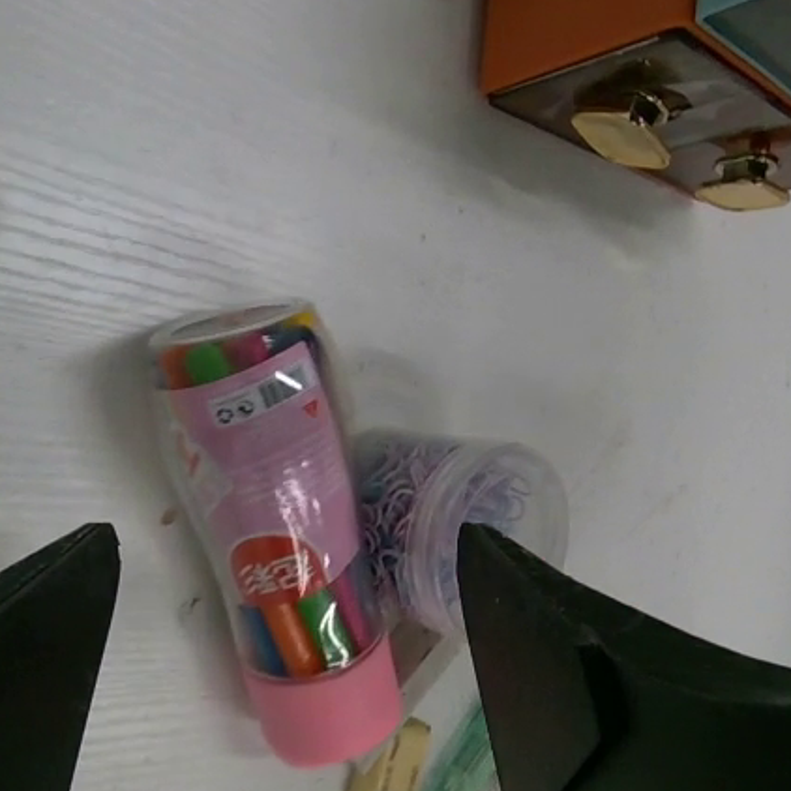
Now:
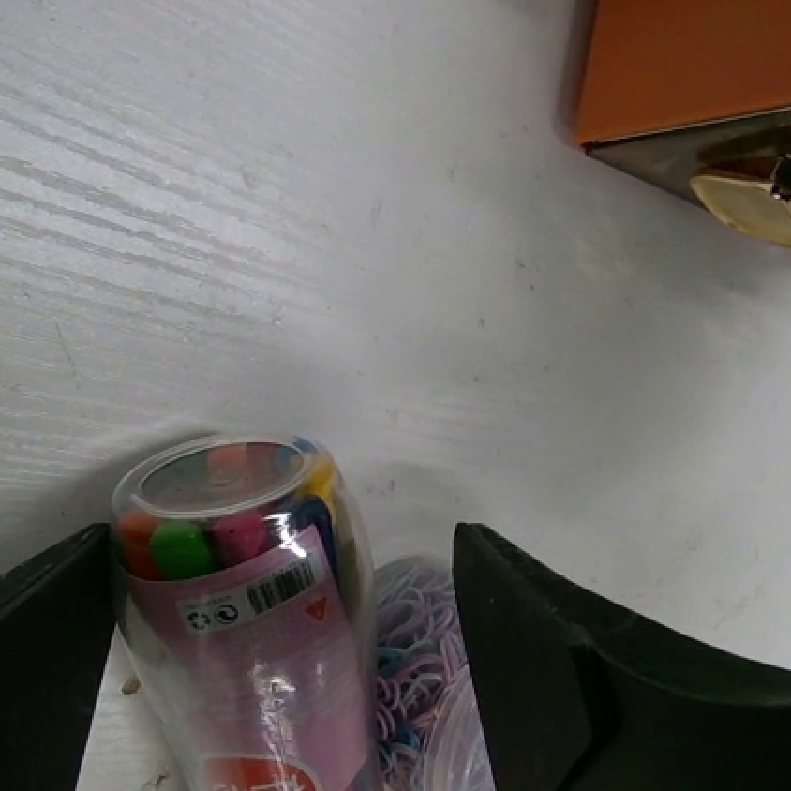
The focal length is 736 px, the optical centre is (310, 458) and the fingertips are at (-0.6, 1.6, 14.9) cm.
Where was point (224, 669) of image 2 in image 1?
[246, 455]
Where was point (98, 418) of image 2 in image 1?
[133, 297]
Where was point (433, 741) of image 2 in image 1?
[411, 540]
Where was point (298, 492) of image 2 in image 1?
[290, 320]
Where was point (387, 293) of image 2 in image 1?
[346, 211]
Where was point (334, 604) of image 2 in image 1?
[324, 406]
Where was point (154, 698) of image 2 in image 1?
[189, 507]
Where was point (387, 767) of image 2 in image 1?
[376, 577]
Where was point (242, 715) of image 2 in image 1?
[261, 496]
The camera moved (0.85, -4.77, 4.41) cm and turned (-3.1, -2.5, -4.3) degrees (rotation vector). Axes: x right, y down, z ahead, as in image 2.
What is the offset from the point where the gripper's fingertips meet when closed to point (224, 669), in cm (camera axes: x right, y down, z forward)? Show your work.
Match in image 1: (246, 455)
Lens distortion: small
Without the rotation = (246, 455) rotated by (3.1, 2.5, 4.3) degrees = (280, 412)
Shift in y = 412 - 669 = -257 px
Pixels from centre = 412 - 458 = -46 px
Depth = (focal length * move down - pixels from centre * move ahead) / shift = (736 * (-4.77) - (-46) * 4.41) / (-257) = (-3510.72 - (-202.86)) / (-257) = -3307.86 / (-257) = 12.9 cm
Right of the camera = (x - centre x) * depth / focal length = (224 - 310) * 12.9 / 736 = -1.5 cm
Down from the camera = (y - centre y) * depth / focal length = (669 - 458) * 12.9 / 736 = 3.7 cm
From the fingertips = (right, down, depth) - fingertips = (-1.5, 3.7, 12.9) - (-0.6, 1.6, 14.9) = (-0.9, 2.1, -2.0) cm
Between the fingers? maybe
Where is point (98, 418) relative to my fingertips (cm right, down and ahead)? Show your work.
Match in image 1: (133, 297)
Lens distortion: small
Without the rotation = (133, 297) rotated by (3.1, 2.5, 4.3) degrees = (178, 245)
Shift in y = 245 - 418 = -173 px
Pixels from centre = 245 - 458 = -213 px
Depth = (focal length * move down - pixels from centre * move ahead) / shift = (736 * (-4.77) - (-213) * 4.41) / (-173) = (-3510.72 - (-939.33)) / (-173) = -2571.39 / (-173) = 14.9 cm
Right of the camera = (x - centre x) * depth / focal length = (98 - 310) * 14.9 / 736 = -4.3 cm
Down from the camera = (y - centre y) * depth / focal length = (418 - 458) * 14.9 / 736 = -0.8 cm
From the fingertips = (right, down, depth) - fingertips = (-4.3, -0.8, 14.9) - (-0.6, 1.6, 14.9) = (-3.7, -2.4, 0.0) cm
Between the fingers? no
